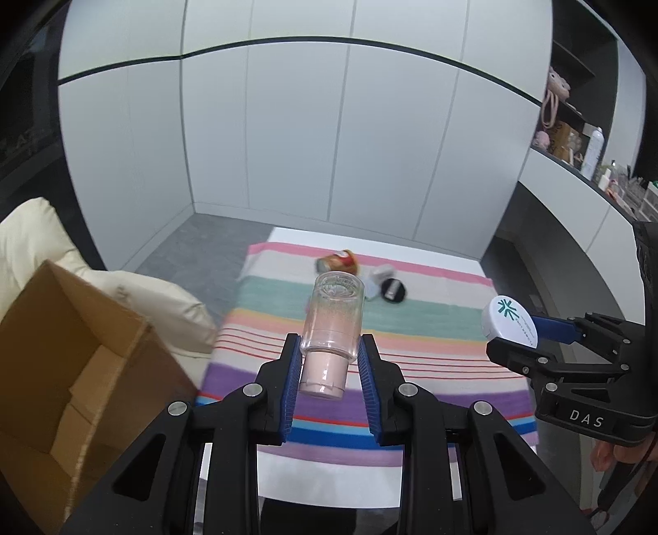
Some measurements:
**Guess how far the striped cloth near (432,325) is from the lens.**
42.5 cm

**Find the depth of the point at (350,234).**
135.6 cm

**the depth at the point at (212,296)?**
99.6 cm

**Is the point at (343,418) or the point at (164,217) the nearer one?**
the point at (343,418)

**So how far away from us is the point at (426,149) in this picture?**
95.5 cm

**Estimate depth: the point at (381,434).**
6.2 cm

